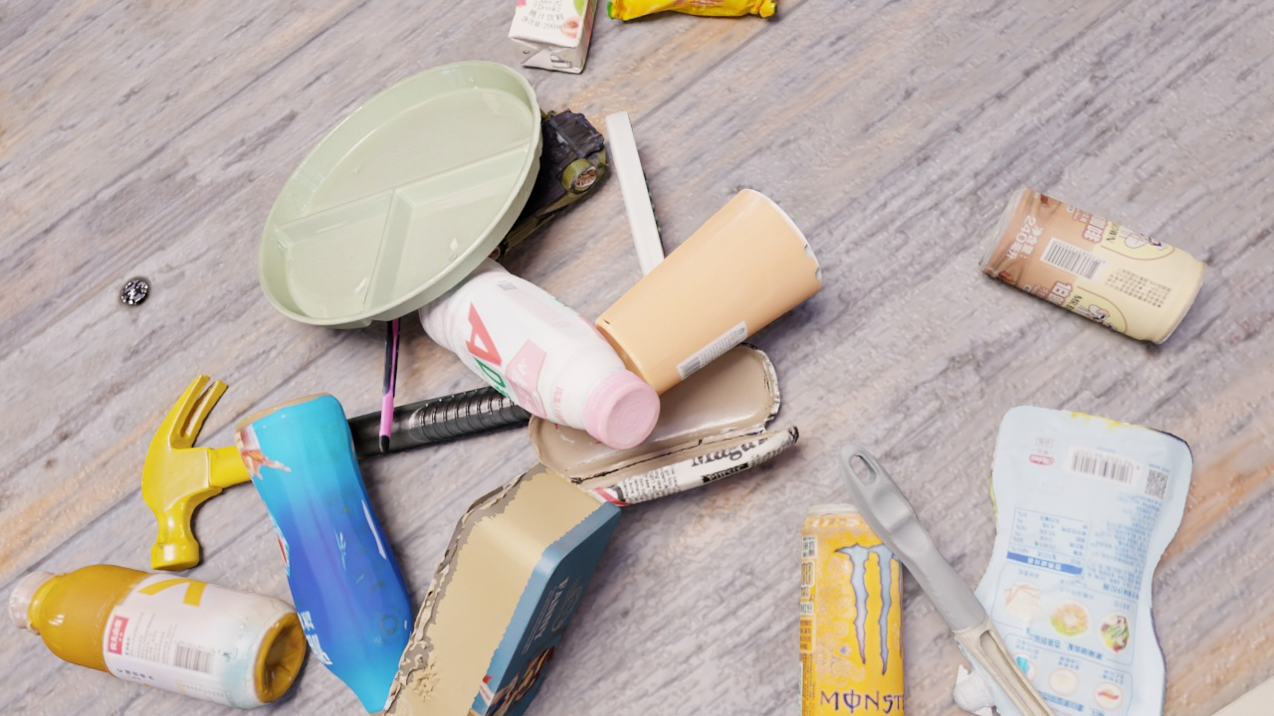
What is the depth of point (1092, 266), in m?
0.534
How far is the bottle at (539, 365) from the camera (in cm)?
55.5
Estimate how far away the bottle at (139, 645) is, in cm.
58.3
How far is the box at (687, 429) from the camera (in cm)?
55.9
